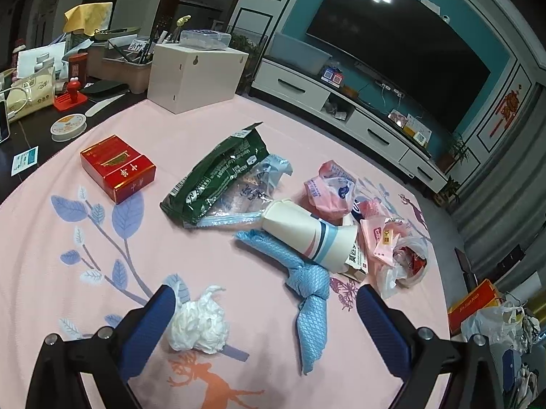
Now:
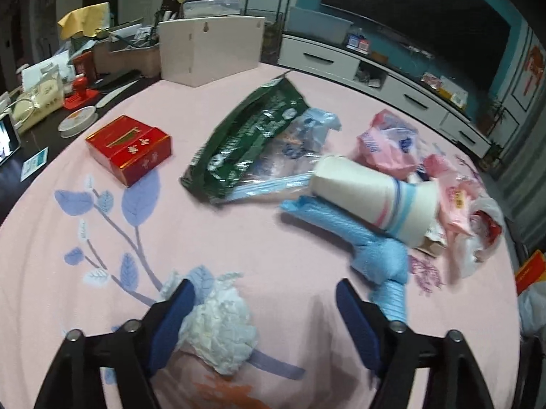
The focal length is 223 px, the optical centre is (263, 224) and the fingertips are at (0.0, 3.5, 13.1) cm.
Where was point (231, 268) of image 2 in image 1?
[198, 278]
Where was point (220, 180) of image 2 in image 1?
[194, 211]
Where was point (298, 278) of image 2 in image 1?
[247, 289]
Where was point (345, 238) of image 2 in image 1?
[282, 262]
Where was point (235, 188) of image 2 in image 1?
[204, 218]
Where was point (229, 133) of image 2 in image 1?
[204, 174]
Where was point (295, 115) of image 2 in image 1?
[256, 161]
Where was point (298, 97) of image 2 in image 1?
[262, 145]
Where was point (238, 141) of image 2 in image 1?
[210, 181]
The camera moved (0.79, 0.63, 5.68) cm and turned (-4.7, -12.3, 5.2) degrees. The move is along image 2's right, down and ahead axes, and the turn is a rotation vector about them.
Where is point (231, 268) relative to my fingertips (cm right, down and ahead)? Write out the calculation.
Same point in image 1: (198, 278)
Lens distortion: too large to triangulate
Depth ≈ 14.3 cm
Right of the camera = (x − centre x) × depth ÷ focal length = (231 − 263) × 14.3 ÷ 223 = -2.1 cm
Down from the camera = (y − centre y) × depth ÷ focal length = (268 − 224) × 14.3 ÷ 223 = 2.8 cm
From the fingertips = (right, down, depth) − fingertips = (-2.1, 2.8, 14.3) − (0.0, 3.5, 13.1) = (-2.1, -0.7, 1.2) cm
Between the fingers? maybe
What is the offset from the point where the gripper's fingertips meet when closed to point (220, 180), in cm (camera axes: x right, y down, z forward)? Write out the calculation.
Same point in image 1: (194, 211)
Lens distortion: too large to triangulate
Depth ≈ 15.5 cm
Right of the camera ≈ -3.1 cm
Down from the camera ≈ -3.2 cm
From the fingertips = (right, down, depth) − fingertips = (-3.1, -3.2, 15.5) − (0.0, 3.5, 13.1) = (-3.1, -6.7, 2.4) cm
Between the fingers? no
